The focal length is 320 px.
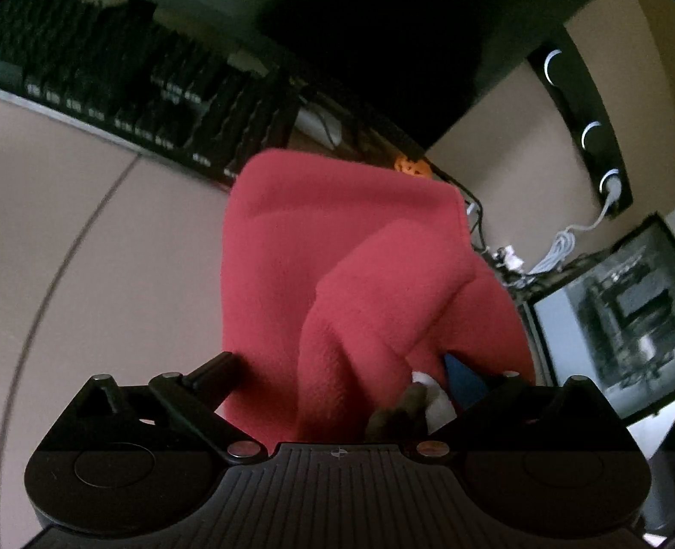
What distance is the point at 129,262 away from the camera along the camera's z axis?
0.513 feet

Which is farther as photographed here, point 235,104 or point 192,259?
point 235,104

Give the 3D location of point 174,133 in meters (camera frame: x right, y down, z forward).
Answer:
(-0.119, -0.103, 0.197)

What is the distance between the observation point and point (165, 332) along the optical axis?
0.499 ft

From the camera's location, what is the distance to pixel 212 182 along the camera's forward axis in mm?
225

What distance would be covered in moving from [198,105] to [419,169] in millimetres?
295

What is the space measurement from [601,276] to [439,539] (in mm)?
687

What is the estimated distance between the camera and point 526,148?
16.52 inches

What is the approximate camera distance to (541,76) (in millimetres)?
317

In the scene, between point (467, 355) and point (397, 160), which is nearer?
point (467, 355)

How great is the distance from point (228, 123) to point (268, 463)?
24.2 cm

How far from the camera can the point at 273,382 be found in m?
0.136

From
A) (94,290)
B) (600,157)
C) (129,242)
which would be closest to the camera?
(94,290)

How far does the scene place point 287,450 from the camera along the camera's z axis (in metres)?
0.060

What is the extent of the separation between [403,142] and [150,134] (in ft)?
0.795

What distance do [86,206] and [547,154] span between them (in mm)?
591

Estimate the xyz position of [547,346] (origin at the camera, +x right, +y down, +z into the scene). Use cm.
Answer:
(42.5, 14.5, 54.1)

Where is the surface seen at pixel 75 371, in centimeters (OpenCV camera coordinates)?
(-12.3, 4.5, 10.8)

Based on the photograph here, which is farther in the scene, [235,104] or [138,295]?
[235,104]

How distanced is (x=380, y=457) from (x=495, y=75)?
0.339 metres

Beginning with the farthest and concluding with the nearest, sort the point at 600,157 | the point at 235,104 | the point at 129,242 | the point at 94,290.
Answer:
the point at 600,157, the point at 235,104, the point at 129,242, the point at 94,290

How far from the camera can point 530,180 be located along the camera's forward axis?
46.4 cm

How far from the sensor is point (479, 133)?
16.12 inches
